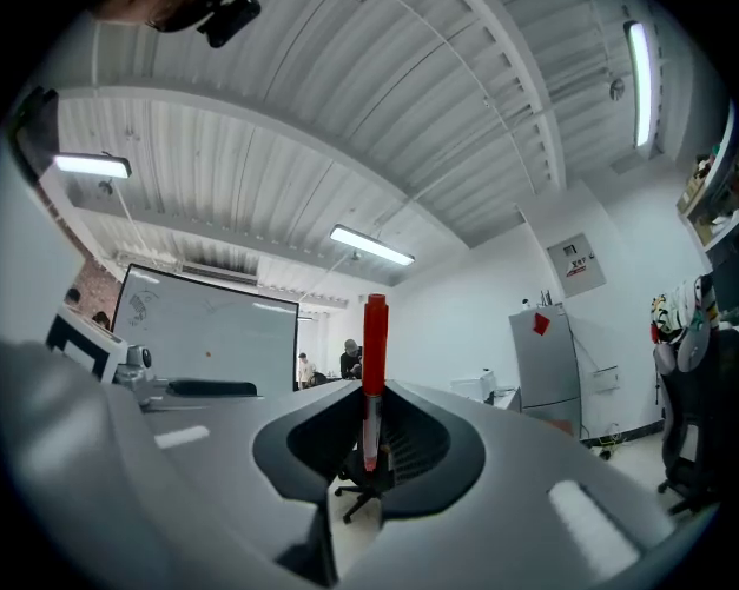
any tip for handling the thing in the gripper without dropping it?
Keep a steady, moderate grip around its middle and avoid sudden moves so it doesn't slip or tilt.
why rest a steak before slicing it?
so it keeps more of its juices
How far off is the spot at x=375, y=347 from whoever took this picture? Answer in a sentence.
The spot at x=375, y=347 appears at a camera distance of 0.10 m.
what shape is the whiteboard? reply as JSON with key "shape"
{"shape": "rectangular"}
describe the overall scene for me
This is a wide fisheye view of a bright indoor workspace with white walls and a ribbed white ceiling with strip lights. There's a large board on the left, a grey fridge on the right, office chairs, and a few people in the background.
